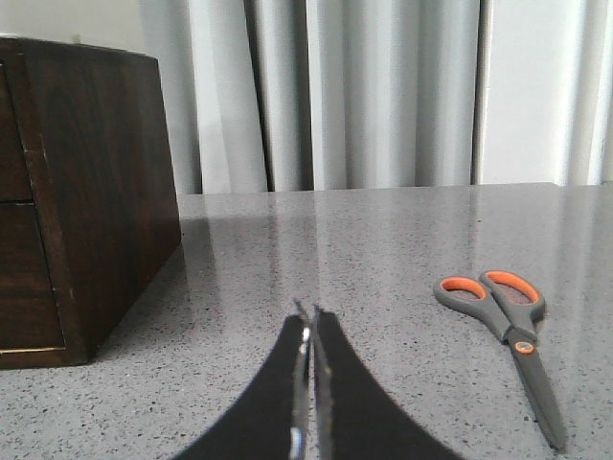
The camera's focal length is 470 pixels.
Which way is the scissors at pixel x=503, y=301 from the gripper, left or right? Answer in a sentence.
From the hand's current position, the scissors at pixel x=503, y=301 is to the right.
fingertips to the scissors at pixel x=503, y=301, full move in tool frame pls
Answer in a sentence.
Move 148 mm to the right, 111 mm down and 210 mm forward.
